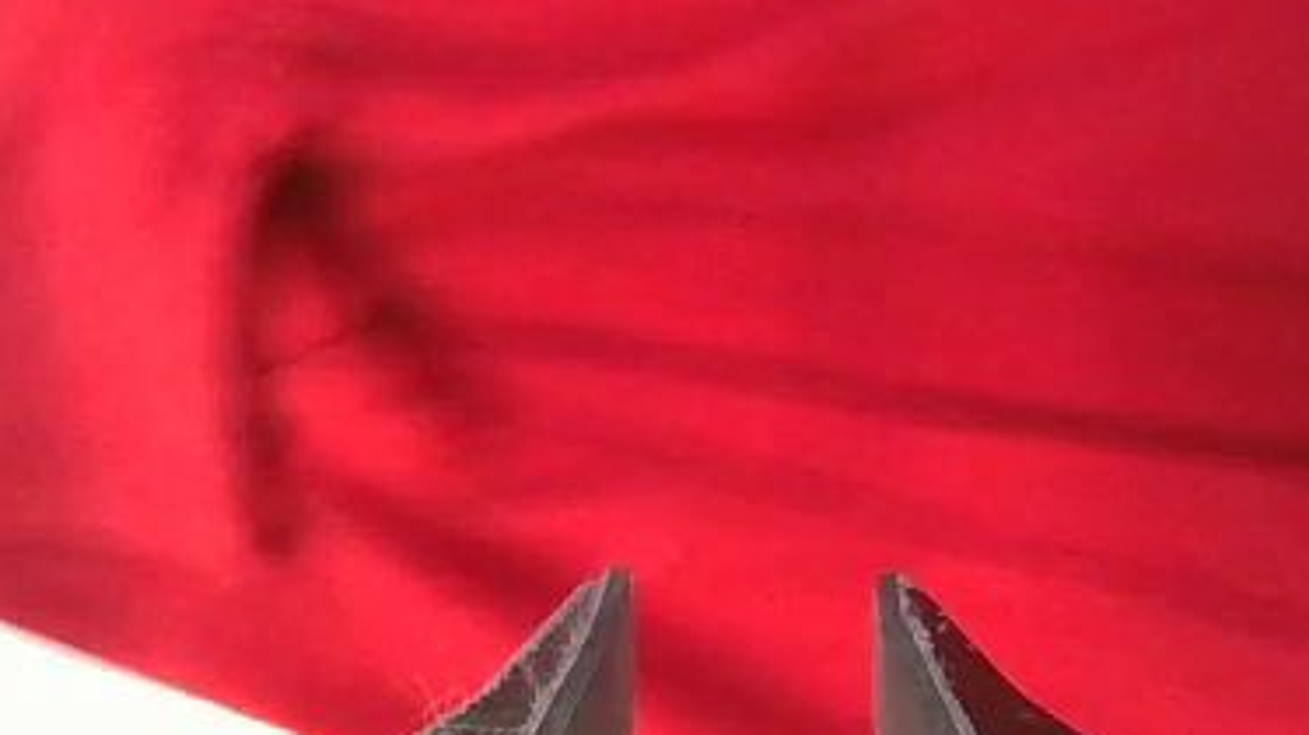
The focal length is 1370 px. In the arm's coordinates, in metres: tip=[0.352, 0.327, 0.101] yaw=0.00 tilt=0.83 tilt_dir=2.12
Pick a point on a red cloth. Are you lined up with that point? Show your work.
Red cloth: at (1174, 120)
Spot straight below the gripper: (1003, 470)
Error right in the image ≈ 0.026 m
Error up in the image ≈ 0.054 m
Image right, in the arm's axes = (cos(yaw), sin(yaw)) = (cos(0.00), sin(0.00)) = (1.000, 0.000)
Image up, in the arm's axes = (-sin(yaw), cos(yaw)) = (0.000, 1.000)
Move = error right × image right + error up × image up = 0.026 × (1.000, 0.000) + 0.054 × (0.000, 1.000) = (0.026, 0.054) m
Goal = tip + move = (0.352, 0.327) + (0.026, 0.054) = (0.378, 0.381) m
Distance to move = √(0.026² + 0.054²) = 0.060 m
Lined up (within 0.02 m)? 0.060 ≥ 0.02, so no
